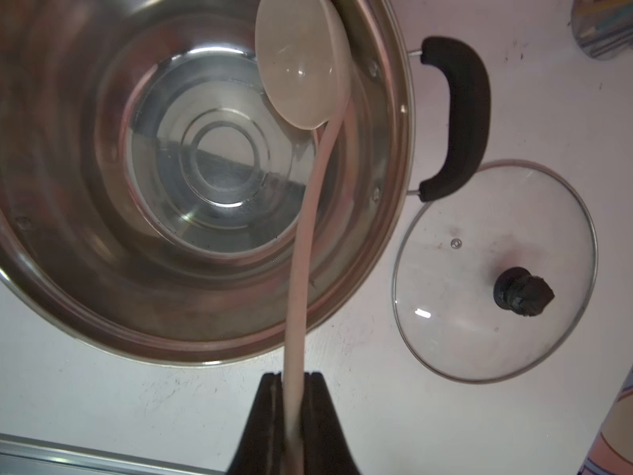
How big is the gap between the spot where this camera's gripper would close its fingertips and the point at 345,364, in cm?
24.6

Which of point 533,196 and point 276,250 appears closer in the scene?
point 276,250

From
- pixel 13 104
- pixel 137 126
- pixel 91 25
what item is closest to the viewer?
pixel 13 104

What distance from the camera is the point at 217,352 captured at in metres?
0.169

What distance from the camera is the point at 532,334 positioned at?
13.82 inches

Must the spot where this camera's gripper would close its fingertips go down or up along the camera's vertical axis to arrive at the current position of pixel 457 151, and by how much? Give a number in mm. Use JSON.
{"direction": "up", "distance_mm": 98}

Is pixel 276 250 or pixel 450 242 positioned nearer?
pixel 276 250

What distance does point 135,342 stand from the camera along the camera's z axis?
16.0 centimetres

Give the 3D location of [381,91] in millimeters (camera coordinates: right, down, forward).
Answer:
(39, -84, 166)

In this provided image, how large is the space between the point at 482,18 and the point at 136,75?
340 millimetres

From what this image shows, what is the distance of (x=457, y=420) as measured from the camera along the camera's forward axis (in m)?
0.360

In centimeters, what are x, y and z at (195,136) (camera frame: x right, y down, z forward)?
(-11.9, -9.2, 25.3)

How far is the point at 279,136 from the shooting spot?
0.856 feet

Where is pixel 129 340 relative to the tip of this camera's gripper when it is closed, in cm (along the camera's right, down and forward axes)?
(-11.2, 0.9, 6.4)

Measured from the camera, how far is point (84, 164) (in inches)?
8.26

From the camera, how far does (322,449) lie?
0.205 ft

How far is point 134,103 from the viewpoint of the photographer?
238 millimetres

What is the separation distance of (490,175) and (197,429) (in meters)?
0.432

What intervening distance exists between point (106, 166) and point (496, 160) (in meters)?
0.394

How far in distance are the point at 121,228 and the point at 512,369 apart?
0.472m

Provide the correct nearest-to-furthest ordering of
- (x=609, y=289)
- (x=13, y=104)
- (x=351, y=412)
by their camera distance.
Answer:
(x=13, y=104) < (x=351, y=412) < (x=609, y=289)

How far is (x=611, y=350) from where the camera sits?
0.380m

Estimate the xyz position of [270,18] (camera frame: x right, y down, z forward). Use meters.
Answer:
(-0.034, -0.144, 0.186)

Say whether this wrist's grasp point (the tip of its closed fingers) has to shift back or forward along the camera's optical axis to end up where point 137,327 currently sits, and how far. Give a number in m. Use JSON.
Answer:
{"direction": "forward", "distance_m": 0.074}

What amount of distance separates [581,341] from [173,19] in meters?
0.567

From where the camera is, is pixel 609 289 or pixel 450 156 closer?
pixel 450 156

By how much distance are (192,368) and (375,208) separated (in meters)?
0.263
